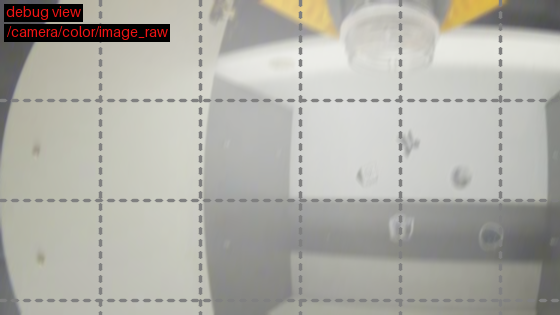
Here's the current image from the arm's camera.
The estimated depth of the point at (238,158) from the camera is 525 millimetres.
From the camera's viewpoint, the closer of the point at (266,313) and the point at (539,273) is the point at (539,273).
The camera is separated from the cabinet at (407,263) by 529 millimetres.
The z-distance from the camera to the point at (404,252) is 536 millimetres.
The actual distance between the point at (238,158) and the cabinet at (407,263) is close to 369 millimetres.
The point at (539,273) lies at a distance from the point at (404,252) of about 263 millimetres.
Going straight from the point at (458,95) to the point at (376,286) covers 443 millimetres.
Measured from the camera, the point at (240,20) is 486 millimetres away.
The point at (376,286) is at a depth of 555 millimetres.
